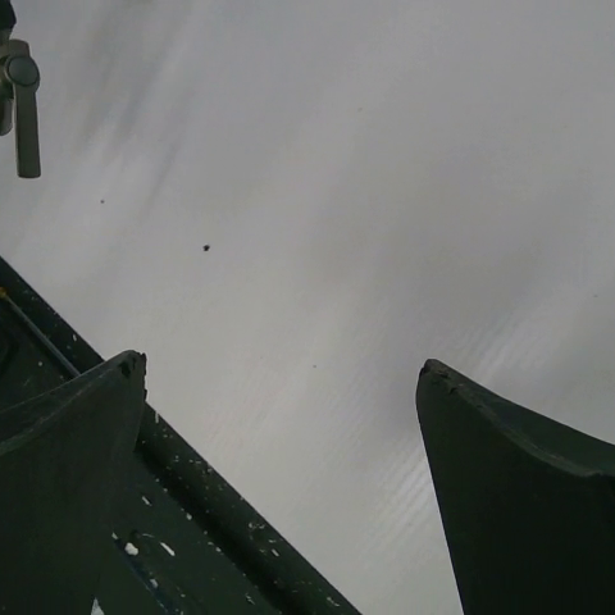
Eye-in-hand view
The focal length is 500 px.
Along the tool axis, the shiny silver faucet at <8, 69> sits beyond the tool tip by 20.4cm.
